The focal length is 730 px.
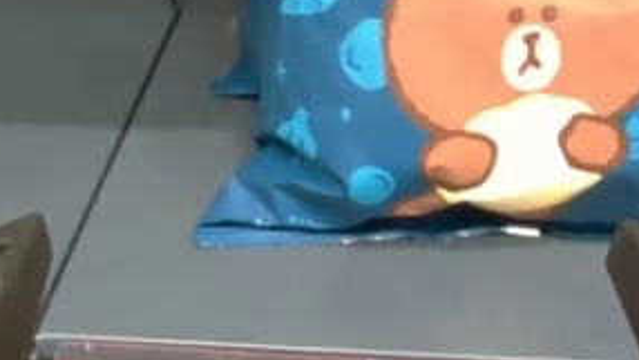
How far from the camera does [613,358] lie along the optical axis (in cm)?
22.8

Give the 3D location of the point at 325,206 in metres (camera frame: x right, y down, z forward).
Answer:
(0.002, 0.010, 0.257)

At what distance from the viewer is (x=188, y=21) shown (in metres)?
0.440

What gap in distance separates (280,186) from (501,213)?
0.078 metres

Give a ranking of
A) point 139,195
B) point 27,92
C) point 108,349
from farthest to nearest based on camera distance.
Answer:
1. point 27,92
2. point 139,195
3. point 108,349

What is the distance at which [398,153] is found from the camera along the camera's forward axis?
0.782 ft

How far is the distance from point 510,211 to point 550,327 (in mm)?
44

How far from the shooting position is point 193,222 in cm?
27.8

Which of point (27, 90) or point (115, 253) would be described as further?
point (27, 90)

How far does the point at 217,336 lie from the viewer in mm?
228

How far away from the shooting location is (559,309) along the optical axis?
9.71 inches

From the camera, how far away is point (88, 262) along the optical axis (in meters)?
0.257

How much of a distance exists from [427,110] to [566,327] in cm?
8.4

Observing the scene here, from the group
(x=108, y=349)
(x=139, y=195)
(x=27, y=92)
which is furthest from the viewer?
(x=27, y=92)

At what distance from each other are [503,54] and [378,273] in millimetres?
83

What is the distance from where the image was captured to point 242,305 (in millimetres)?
241

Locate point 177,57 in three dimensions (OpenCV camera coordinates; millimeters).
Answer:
(-76, -65, 399)

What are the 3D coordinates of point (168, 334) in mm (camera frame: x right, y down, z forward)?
(-48, 49, 228)

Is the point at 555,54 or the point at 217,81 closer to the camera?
the point at 555,54

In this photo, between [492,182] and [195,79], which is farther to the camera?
[195,79]

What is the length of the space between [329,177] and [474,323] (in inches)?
2.67

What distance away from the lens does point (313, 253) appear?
266 mm
